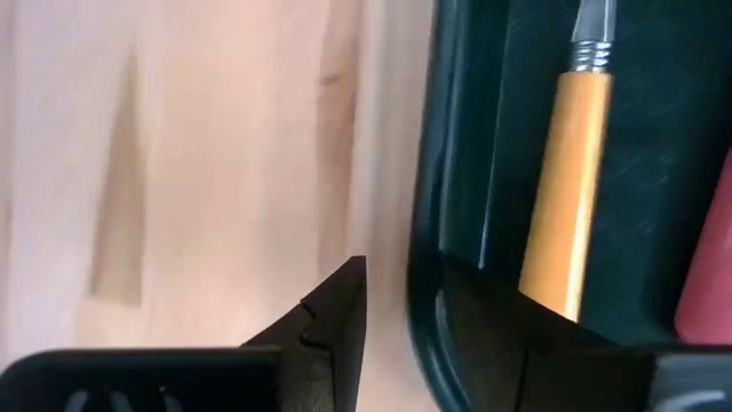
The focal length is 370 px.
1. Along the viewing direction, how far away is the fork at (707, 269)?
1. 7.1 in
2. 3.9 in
2
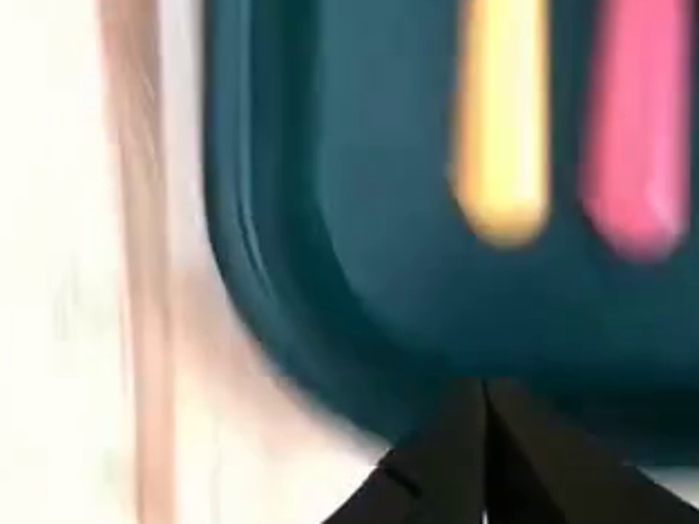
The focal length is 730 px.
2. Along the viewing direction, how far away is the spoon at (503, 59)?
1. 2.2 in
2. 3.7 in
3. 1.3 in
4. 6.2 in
4
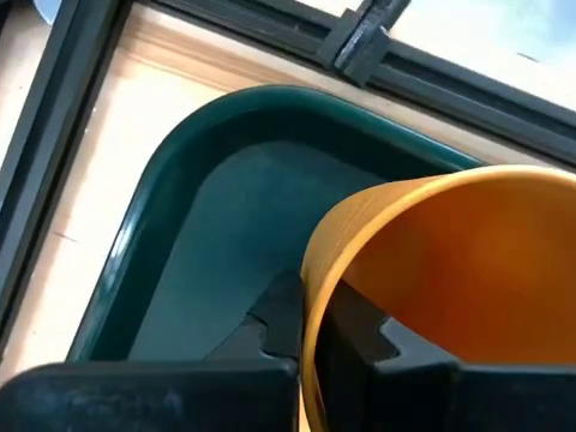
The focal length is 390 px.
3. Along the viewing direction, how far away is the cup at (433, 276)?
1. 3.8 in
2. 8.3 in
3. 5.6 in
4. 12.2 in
3
